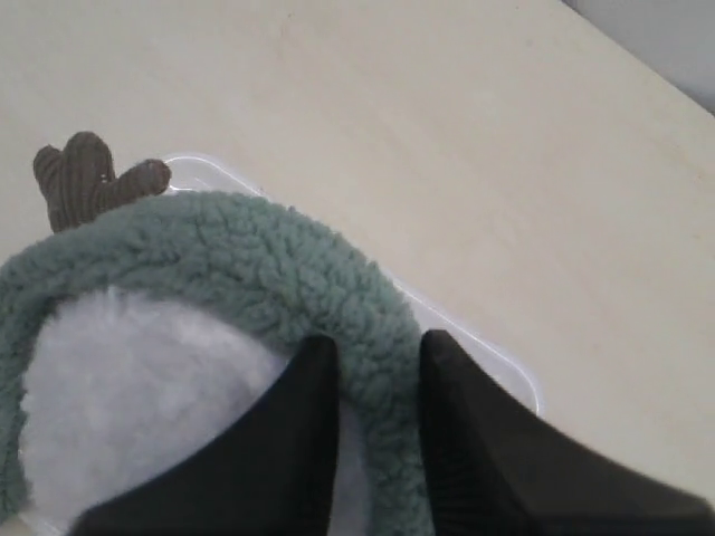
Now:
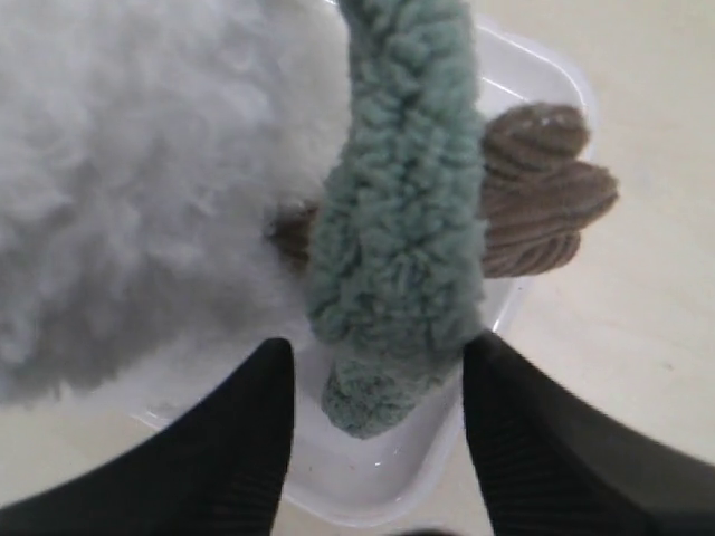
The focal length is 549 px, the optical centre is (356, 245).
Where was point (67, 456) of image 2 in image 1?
out of view
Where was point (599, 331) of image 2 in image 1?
out of view
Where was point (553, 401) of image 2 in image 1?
on the gripper
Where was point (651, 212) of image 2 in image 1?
hidden
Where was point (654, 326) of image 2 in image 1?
out of view
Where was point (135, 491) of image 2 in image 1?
on the gripper
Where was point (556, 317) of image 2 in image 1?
out of view
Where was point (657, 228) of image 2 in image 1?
hidden
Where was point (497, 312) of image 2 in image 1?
out of view
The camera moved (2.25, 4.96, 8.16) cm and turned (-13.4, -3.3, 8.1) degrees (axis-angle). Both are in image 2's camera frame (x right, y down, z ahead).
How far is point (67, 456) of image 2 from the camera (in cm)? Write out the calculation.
In image 1: out of view, so can't triangulate
Estimated depth: about 20.9 cm
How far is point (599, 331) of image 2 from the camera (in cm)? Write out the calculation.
In image 1: out of view, so can't triangulate
Estimated depth: about 21.6 cm
